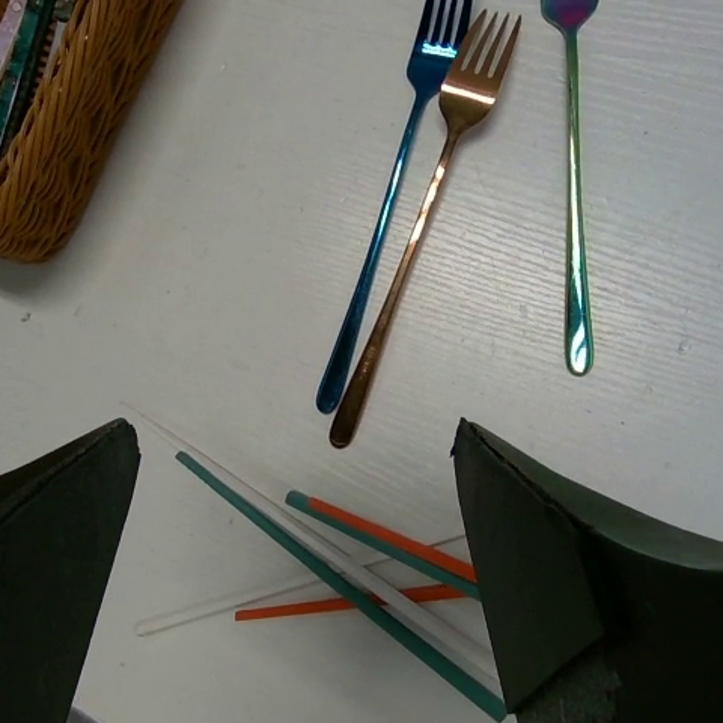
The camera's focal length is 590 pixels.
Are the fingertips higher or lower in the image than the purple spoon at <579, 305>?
In the image, the fingertips appear lower than the purple spoon at <579, 305>.
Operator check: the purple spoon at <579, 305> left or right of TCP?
Right for the purple spoon at <579, 305>.
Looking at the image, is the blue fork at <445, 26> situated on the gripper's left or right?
Right, judging by the image.
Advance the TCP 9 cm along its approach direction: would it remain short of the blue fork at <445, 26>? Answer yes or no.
Yes.
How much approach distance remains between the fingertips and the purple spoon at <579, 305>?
Roughly 10.0 cm ahead of the tips.
